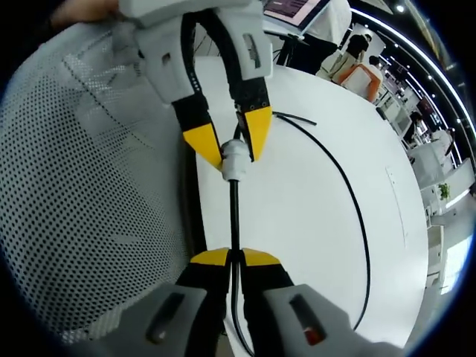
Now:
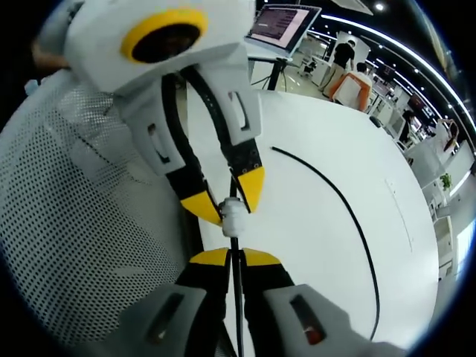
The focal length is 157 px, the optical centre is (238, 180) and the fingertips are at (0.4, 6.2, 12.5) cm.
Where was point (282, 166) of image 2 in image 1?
[287, 135]
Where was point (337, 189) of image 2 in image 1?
[340, 166]
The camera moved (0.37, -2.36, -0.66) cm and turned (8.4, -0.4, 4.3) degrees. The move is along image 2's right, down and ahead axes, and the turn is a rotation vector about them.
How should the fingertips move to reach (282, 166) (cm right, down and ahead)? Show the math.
Same point in image 1: (287, 135)
Lens distortion: too large to triangulate
Depth: about 29.5 cm
Right of the camera: about 8.5 cm
Down from the camera: about -2.7 cm
From the fingertips = (right, down, depth) - fingertips = (8.5, -2.7, 29.5) - (0.4, 6.2, 12.5) = (8.1, -8.9, 17.0) cm
Between the fingers? no
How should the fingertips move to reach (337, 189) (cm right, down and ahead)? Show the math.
Same point in image 1: (340, 166)
Lens distortion: too large to triangulate
Depth: about 28.8 cm
Right of the camera: about 21.2 cm
Down from the camera: about 1.9 cm
From the fingertips = (right, down, depth) - fingertips = (21.2, 1.9, 28.8) - (0.4, 6.2, 12.5) = (20.8, -4.3, 16.3) cm
Between the fingers? no
